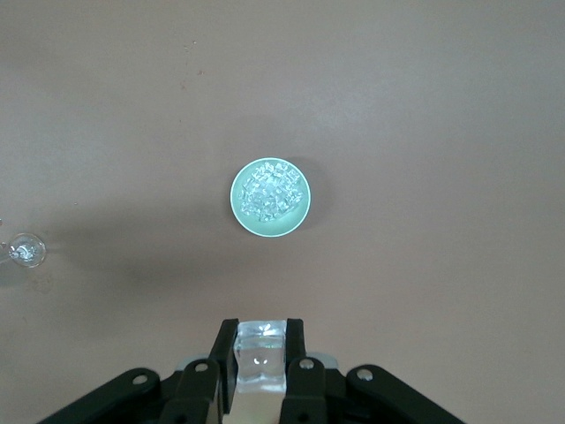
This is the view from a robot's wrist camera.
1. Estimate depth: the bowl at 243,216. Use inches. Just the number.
23.4
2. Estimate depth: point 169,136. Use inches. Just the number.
24.0
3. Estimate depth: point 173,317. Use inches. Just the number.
26.6
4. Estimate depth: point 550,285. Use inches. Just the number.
25.5
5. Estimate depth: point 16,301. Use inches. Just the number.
26.6
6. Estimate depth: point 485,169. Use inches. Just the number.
24.0
